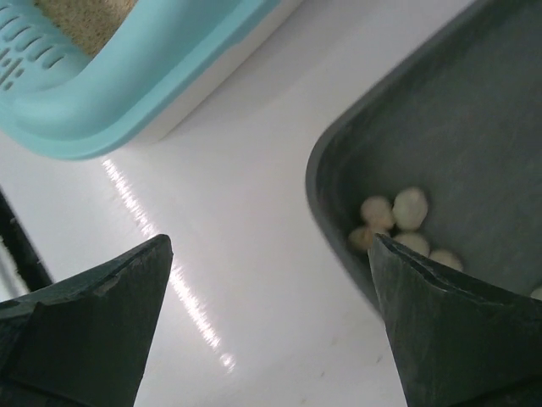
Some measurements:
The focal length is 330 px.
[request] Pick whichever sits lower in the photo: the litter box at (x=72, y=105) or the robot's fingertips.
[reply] The robot's fingertips
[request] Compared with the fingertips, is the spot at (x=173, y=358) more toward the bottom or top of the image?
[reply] Bottom
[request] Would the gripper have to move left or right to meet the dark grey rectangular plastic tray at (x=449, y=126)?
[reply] Right
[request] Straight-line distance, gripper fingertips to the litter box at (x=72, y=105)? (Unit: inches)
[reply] 6.9 inches
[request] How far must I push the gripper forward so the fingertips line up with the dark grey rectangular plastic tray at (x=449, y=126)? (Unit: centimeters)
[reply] 15.6 centimeters
